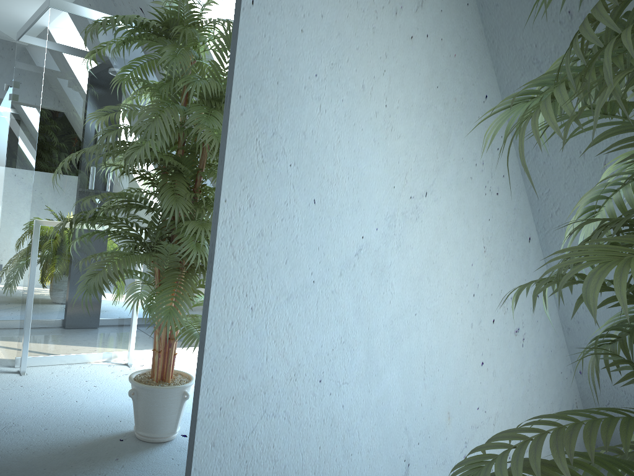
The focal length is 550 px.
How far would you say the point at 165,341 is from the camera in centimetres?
131

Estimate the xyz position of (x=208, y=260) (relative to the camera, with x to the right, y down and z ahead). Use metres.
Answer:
(-0.27, 0.06, 1.36)

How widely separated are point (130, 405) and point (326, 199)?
730 mm

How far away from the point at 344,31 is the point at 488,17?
2.07ft

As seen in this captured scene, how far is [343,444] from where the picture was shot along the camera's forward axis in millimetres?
1673

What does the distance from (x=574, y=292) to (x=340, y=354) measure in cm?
118

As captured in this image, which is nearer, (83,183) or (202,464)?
(83,183)

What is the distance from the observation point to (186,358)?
134 cm

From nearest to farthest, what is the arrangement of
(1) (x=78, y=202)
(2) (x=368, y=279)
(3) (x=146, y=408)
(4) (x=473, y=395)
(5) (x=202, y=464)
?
(1) (x=78, y=202) → (3) (x=146, y=408) → (5) (x=202, y=464) → (2) (x=368, y=279) → (4) (x=473, y=395)

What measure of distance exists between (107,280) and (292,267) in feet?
1.60

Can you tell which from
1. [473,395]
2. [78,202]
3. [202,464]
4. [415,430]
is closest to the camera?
[78,202]

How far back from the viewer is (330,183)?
5.09 feet

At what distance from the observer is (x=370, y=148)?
5.35ft

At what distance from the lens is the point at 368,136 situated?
1.62 meters

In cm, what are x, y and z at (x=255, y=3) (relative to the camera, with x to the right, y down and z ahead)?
(-15, -58, 135)

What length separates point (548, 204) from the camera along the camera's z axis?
2110mm

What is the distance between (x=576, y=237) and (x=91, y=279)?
174 cm

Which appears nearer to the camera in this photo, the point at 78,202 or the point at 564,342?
the point at 78,202

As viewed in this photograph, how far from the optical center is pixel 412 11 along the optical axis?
66.3 inches

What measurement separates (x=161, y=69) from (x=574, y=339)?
6.76 feet

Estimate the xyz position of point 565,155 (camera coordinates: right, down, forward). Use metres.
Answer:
(0.88, -0.29, 1.94)

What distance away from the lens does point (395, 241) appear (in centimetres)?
173

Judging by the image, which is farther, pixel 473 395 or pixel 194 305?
pixel 473 395
